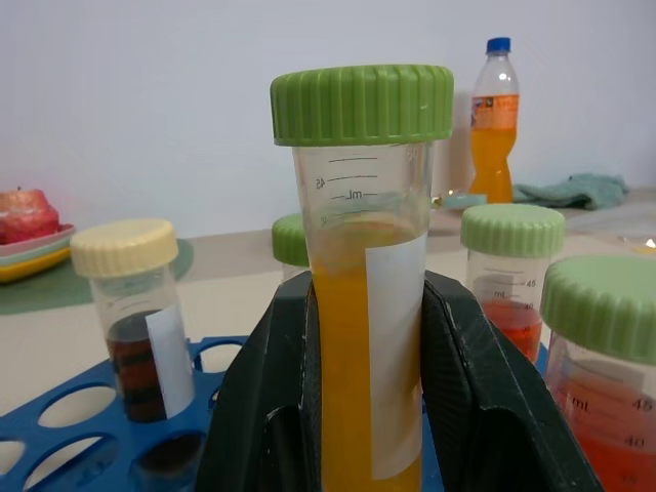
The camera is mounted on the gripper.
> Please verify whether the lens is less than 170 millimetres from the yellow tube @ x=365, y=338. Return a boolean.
True
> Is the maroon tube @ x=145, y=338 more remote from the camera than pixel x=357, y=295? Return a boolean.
True
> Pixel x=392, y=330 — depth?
Approx. 81 millimetres
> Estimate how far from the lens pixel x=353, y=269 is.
Approx. 78 millimetres
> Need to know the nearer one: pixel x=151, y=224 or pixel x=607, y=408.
Pixel x=607, y=408
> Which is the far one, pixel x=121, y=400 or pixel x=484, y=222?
Pixel x=121, y=400
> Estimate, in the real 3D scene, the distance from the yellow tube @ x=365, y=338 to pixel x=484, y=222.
Approx. 79 millimetres
